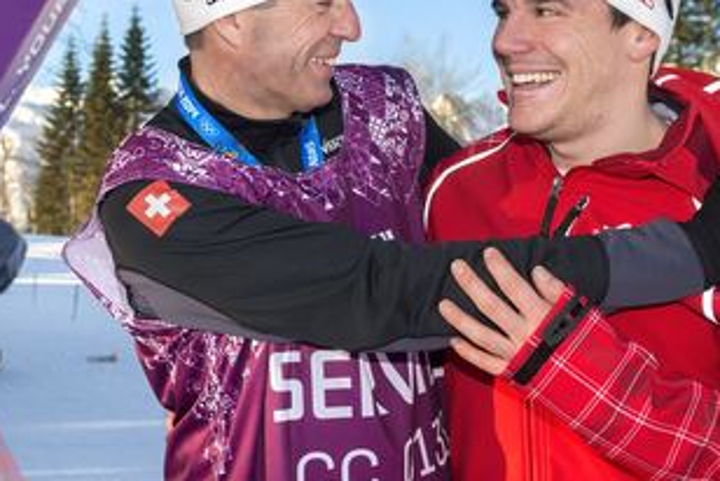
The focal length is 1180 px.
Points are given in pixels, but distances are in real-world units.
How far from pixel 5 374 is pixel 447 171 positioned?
1021cm

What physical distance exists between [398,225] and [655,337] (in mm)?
559

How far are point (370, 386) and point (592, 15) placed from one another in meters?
0.79

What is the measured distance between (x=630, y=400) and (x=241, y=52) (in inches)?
40.1

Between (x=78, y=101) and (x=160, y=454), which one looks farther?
(x=78, y=101)

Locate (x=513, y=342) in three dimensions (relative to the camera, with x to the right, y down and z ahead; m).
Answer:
(0.24, 0.16, 1.90)

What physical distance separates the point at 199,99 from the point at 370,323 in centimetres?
65

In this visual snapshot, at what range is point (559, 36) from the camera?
217cm

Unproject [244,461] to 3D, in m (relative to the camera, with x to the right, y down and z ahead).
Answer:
(-0.21, 0.39, 2.14)

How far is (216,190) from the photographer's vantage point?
2138mm

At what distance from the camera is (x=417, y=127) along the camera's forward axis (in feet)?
8.43

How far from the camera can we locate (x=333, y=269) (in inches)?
79.7

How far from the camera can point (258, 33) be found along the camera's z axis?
2.34 m

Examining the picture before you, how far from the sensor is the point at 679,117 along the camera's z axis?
84.4 inches

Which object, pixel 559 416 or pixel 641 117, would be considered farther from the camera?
pixel 641 117

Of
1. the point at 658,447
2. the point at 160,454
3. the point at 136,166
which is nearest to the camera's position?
the point at 658,447

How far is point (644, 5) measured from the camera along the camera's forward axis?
2203 mm

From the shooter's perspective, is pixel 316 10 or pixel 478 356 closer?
pixel 478 356

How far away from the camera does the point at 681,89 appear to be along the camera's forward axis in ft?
7.36

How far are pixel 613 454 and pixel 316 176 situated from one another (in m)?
0.79

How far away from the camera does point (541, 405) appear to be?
6.35 ft

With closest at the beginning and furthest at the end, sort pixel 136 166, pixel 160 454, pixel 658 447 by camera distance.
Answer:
pixel 658 447 < pixel 136 166 < pixel 160 454

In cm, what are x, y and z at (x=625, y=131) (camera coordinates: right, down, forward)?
(49, -20, 223)
